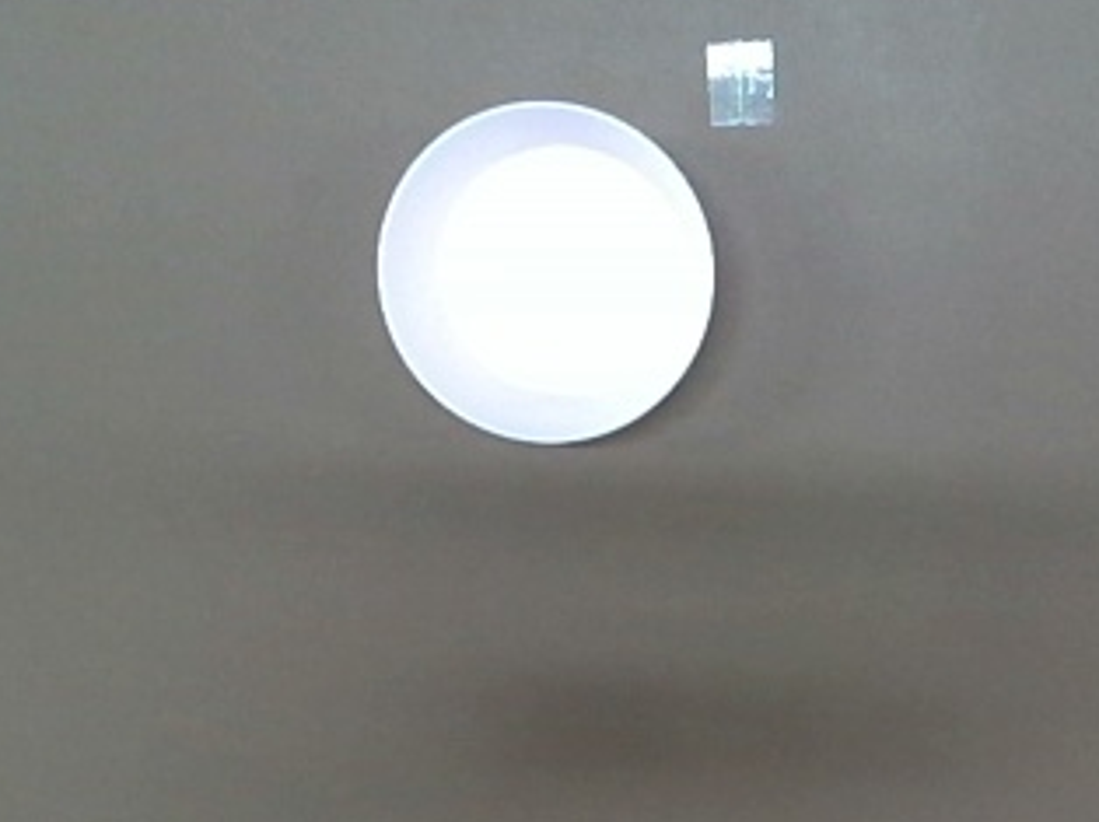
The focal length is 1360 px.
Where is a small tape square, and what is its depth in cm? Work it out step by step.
Position in the image: (740, 89)
Endpoints: (740, 40), (740, 127)
Span in the image = 127 - 40 = 87 px
Actual span ≈ 3.2 cm
Distance = focal length · actual span / span in the image = 1360 · 3.2 / 87 = 50.0 cm
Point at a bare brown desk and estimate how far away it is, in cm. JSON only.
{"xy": [29, 543], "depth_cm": 54.8}
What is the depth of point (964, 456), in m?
0.531
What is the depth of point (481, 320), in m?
0.522
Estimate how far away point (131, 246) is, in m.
0.522
